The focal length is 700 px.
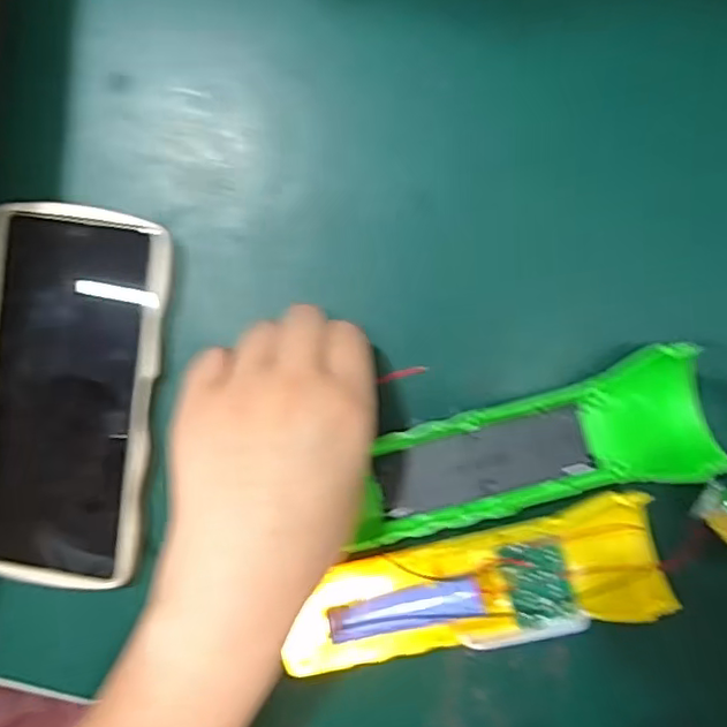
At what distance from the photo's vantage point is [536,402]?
29.4cm

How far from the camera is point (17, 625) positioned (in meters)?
0.320

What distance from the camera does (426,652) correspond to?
297 millimetres

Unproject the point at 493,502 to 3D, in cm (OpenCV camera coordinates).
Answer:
(5.5, 5.9, 29.8)

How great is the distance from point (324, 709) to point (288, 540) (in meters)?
0.124

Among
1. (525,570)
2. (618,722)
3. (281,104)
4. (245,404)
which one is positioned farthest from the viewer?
(281,104)

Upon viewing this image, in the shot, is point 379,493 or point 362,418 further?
point 379,493

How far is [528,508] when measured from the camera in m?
0.291

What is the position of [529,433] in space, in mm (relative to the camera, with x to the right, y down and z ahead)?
(70, 30, 301)

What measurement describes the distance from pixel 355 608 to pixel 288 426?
0.317 feet

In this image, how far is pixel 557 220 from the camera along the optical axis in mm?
628

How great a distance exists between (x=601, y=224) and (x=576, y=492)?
0.398 meters

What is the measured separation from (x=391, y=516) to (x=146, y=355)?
130 mm

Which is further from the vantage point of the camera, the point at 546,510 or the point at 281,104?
the point at 281,104

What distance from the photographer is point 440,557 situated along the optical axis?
0.990 feet

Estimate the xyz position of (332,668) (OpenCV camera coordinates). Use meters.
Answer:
(-0.014, 0.136, 0.303)

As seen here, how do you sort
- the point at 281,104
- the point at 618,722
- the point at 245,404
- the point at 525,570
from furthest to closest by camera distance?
the point at 281,104 > the point at 618,722 > the point at 525,570 > the point at 245,404

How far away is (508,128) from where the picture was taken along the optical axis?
56.0 centimetres

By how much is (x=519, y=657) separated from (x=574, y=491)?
0.084 meters

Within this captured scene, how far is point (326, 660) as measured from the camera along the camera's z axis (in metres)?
0.304

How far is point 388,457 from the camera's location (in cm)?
31.0

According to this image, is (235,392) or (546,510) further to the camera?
(546,510)

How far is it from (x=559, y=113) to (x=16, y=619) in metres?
0.499
